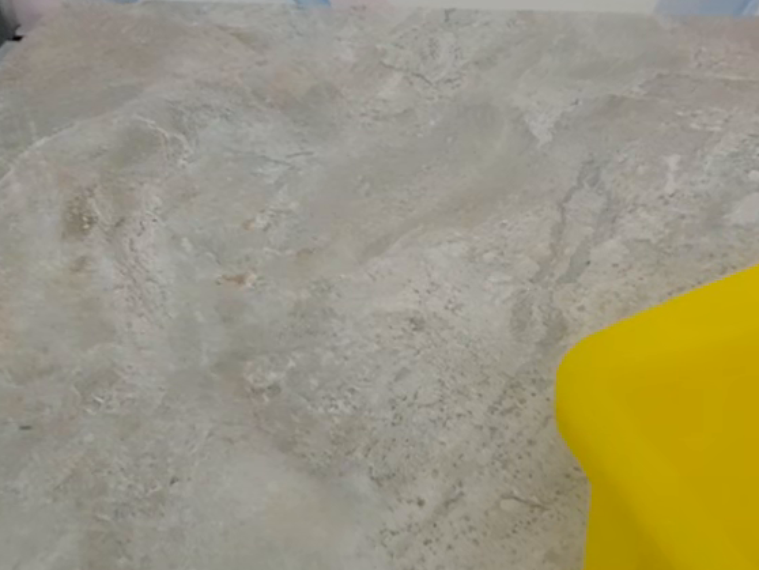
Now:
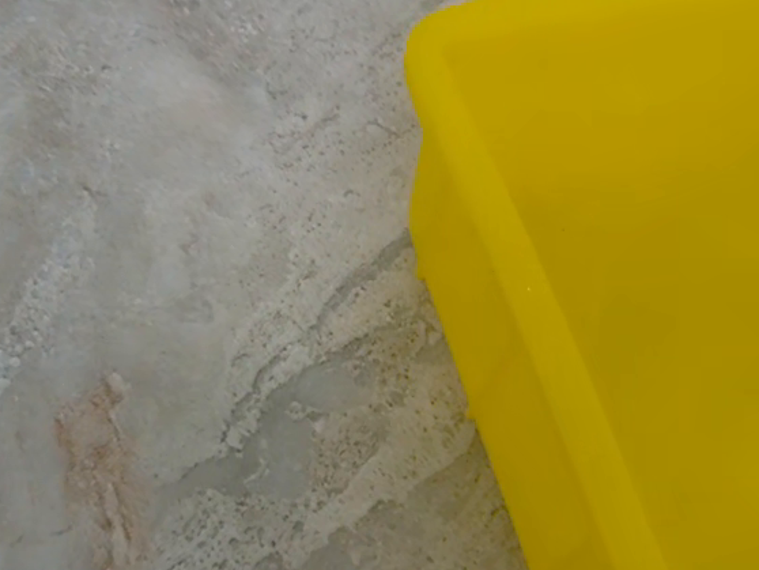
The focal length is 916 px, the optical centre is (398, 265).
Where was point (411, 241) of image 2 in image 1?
out of view
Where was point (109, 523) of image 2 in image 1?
out of view
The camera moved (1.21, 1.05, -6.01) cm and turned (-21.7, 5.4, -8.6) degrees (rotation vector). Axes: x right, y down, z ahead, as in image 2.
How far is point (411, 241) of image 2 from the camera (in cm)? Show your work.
In image 1: out of view, so can't triangulate
Estimated depth ≈ 28.3 cm
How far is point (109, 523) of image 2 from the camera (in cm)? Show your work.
In image 1: out of view, so can't triangulate
Estimated depth ≈ 23.5 cm
